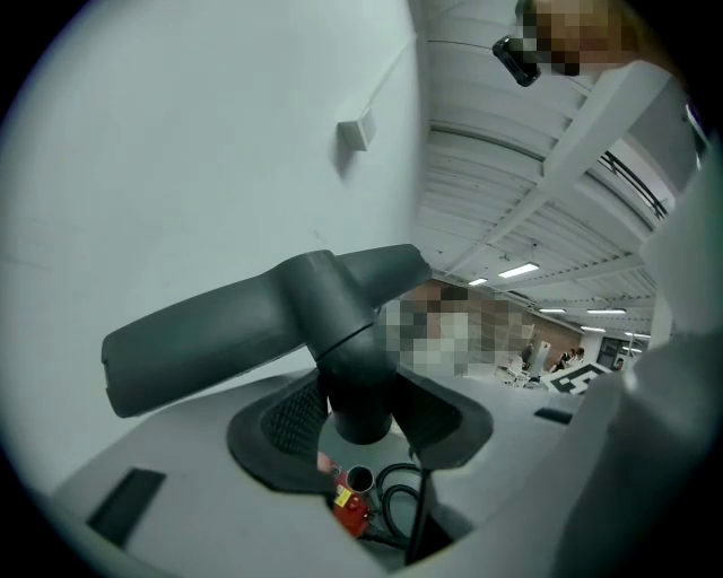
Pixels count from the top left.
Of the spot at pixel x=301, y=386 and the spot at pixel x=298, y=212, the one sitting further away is the spot at pixel x=298, y=212.
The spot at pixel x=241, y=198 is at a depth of 170 mm.
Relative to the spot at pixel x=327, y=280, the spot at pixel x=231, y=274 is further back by 109 mm.
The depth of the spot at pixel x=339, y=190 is 362 mm.
